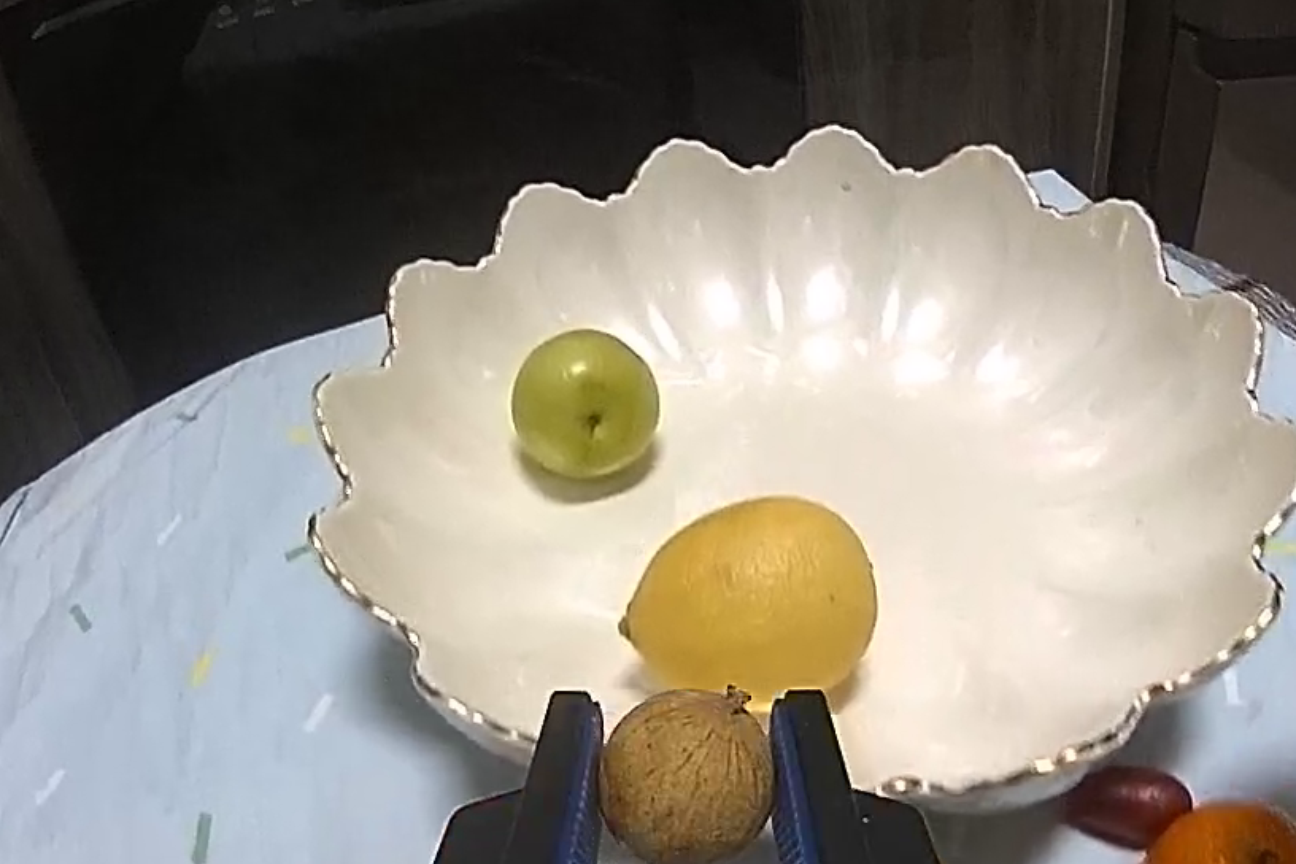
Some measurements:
Would a hand coming straight in from the left edge of the frame pass the green apple's horizontal position before reaching the red date's?
Yes
If a second camera were placed far out along the first camera's view direction, facing back at it, which object would it see as closer, the small round brown fruit seen at [688, 780] or the lemon?
The lemon
If the red date drifted to the right in the image, would it gain clearance from the green apple?
Yes
If you pan a magnifier upward starting at the photo's bottom edge, which of the lemon or the green apple does it pass over first?
The lemon
